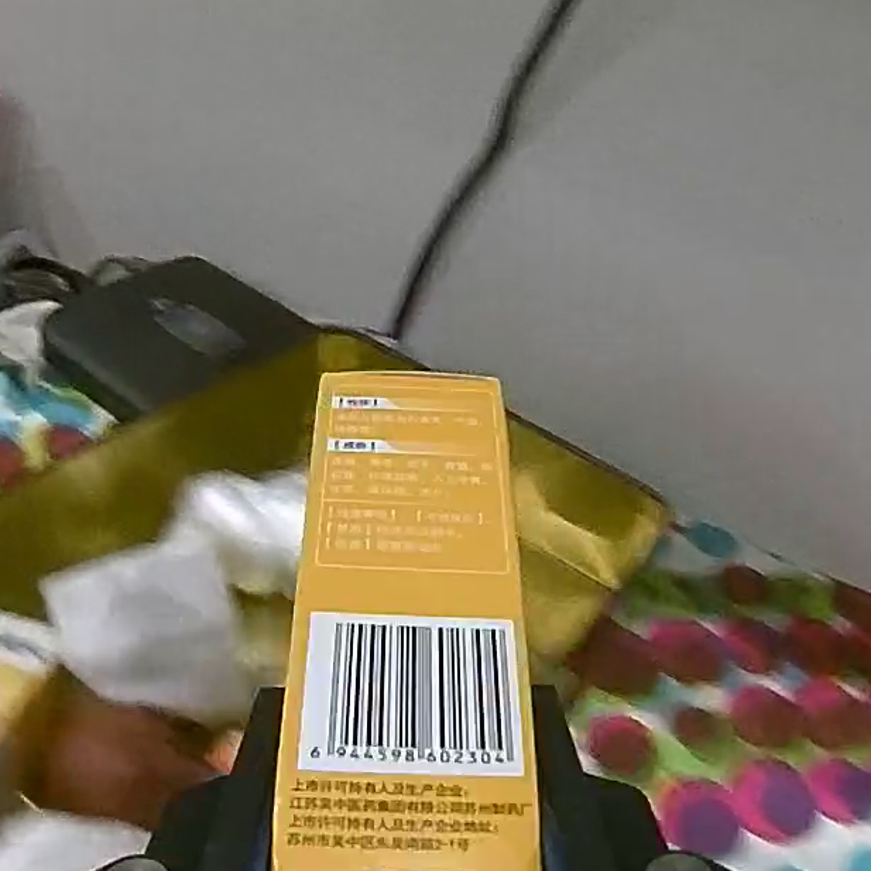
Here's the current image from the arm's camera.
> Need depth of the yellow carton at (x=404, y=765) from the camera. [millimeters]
approx. 92 millimeters
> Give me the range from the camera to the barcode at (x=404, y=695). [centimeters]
approx. 9.9 centimeters
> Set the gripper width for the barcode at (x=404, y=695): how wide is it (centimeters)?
approx. 2.5 centimeters
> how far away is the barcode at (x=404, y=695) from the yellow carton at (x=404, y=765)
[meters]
approx. 0.009 meters
